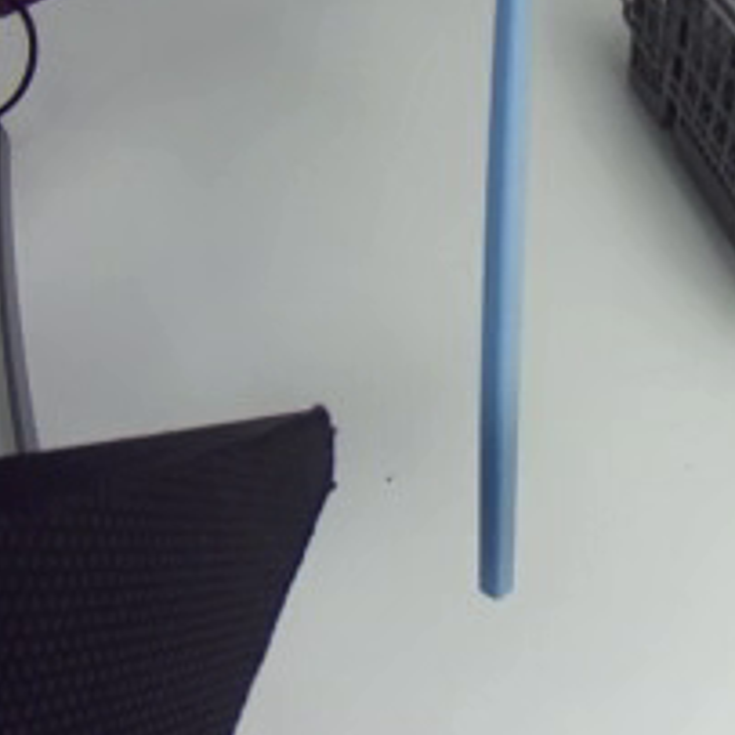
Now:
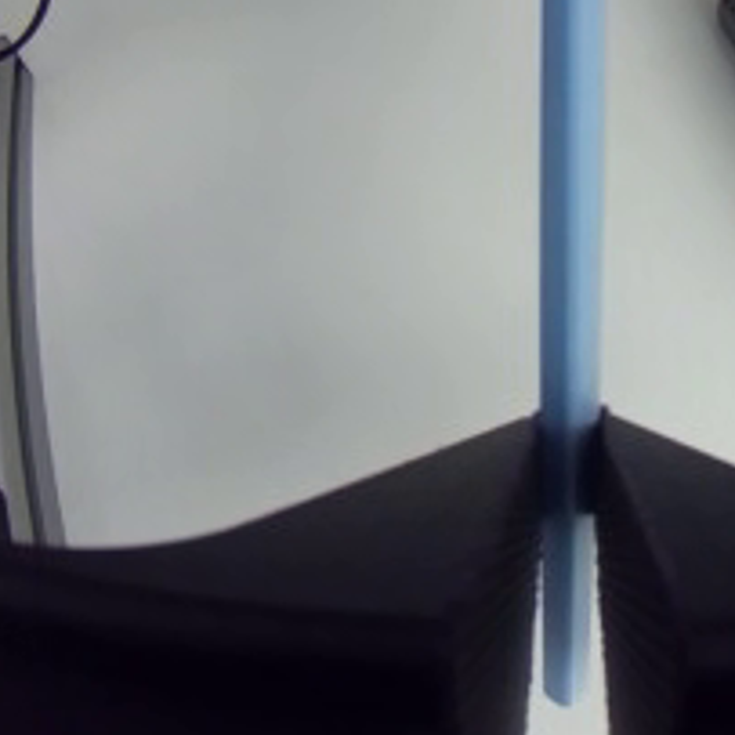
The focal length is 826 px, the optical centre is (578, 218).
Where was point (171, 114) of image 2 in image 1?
[141, 172]
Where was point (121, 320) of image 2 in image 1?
[104, 356]
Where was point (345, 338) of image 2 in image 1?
[307, 366]
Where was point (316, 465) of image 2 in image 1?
hidden
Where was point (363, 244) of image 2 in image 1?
[320, 284]
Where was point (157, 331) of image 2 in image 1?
[138, 364]
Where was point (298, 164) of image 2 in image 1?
[259, 216]
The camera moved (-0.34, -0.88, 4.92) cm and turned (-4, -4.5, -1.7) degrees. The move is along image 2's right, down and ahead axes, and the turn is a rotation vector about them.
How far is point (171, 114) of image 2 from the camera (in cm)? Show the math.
In image 1: (141, 172)
Lens distortion: too large to triangulate
Depth by eye ≈ 38.1 cm
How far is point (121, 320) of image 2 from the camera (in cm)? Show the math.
In image 1: (104, 356)
Lens distortion: too large to triangulate
Depth by eye ≈ 31.4 cm
